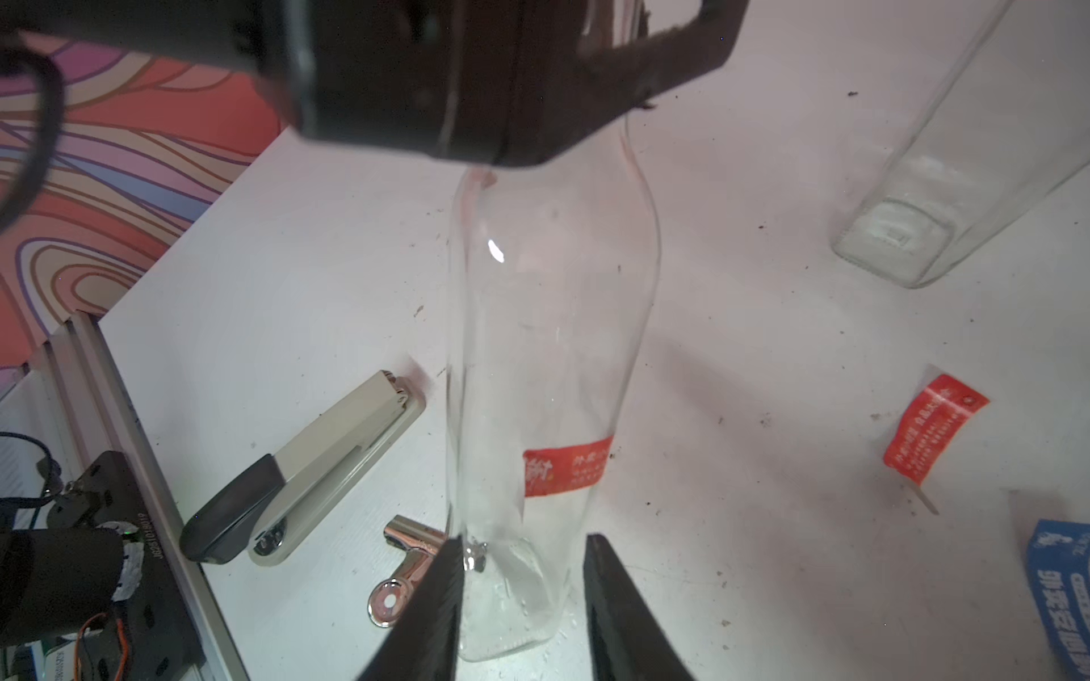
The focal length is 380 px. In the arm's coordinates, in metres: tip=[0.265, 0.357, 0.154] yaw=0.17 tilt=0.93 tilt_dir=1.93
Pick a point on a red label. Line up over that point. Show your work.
Red label: pixel (948, 403)
Where the gripper would land: (586, 545)
Gap right in the image ≈ 0.191 m
Gap up in the image ≈ 0.064 m
Image right, in the arm's axes = (cos(yaw), sin(yaw)) = (cos(0.17), sin(0.17)) = (0.986, 0.169)
Image up, in the arm's axes = (-sin(yaw), cos(yaw)) = (-0.169, 0.986)
Move = gap right × image right + gap up × image up = 0.191 × (0.986, 0.169) + 0.064 × (-0.169, 0.986) = (0.178, 0.095) m
Goal = tip + move = (0.265, 0.357) + (0.178, 0.095) = (0.443, 0.452) m
Distance to move = √(0.178² + 0.095²) = 0.202 m
Lined up before moving (within 0.02 m)? 0.202 ≥ 0.02, so no
